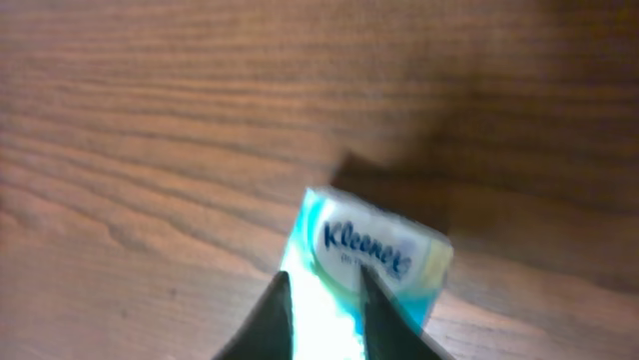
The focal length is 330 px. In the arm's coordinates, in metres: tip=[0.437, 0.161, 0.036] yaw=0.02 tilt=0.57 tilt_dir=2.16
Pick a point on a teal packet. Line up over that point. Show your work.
Teal packet: pixel (349, 235)
Where the gripper would land: (327, 286)
Offset right in the image ≈ 0.007 m
Offset up in the image ≈ 0.017 m
Image right, in the arm's axes = (cos(yaw), sin(yaw)) = (cos(0.02), sin(0.02)) = (1.000, 0.020)
Image up, in the arm's axes = (-sin(yaw), cos(yaw)) = (-0.020, 1.000)
Move = offset right × image right + offset up × image up = 0.007 × (1.000, 0.020) + 0.017 × (-0.020, 1.000) = (0.007, 0.017) m
Goal = tip + move = (0.437, 0.161) + (0.007, 0.017) = (0.444, 0.178) m
Distance to move = √(0.007² + 0.017²) = 0.018 m
Lined up already (within 0.02 m)? 0.018 < 0.02, so yes
